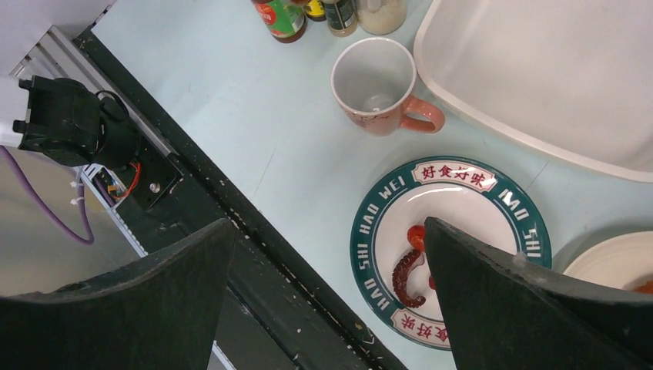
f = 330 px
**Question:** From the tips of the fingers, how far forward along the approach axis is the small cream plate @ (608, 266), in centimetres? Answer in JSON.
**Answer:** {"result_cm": 5.7}

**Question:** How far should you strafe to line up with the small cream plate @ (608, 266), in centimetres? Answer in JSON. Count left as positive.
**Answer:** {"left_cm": -26.6}

